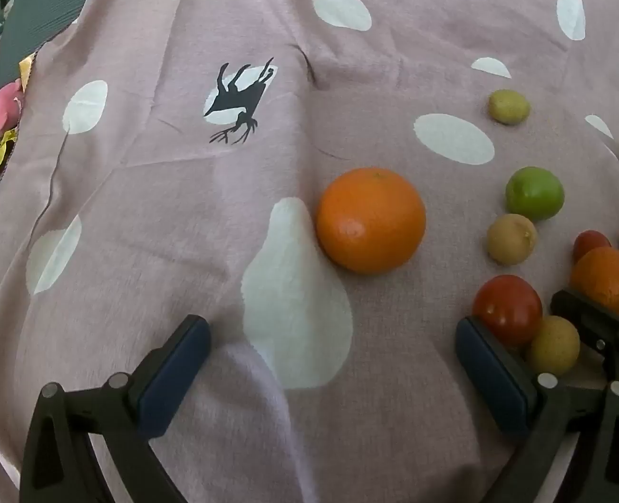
the spotted cloth near (x=382, y=44) depth from viewpoint: 21.7 cm
estimated 3D distance, the red tomato near (x=507, y=309) to the big orange near (x=371, y=220): 6.1 cm
deeper of pixel (x=435, y=279) and the tan fruit near (x=554, y=344): pixel (x=435, y=279)
the red tomato near (x=507, y=309) camera distance: 8.7 cm
the big orange near (x=371, y=220) depth: 10.2 cm
direct distance pixel (x=480, y=202)–the tan fruit near (x=554, y=344): 9.8 cm
camera-to-pixel (x=390, y=24) distance: 24.2 cm
distance from camera to pixel (x=184, y=439): 8.6 cm
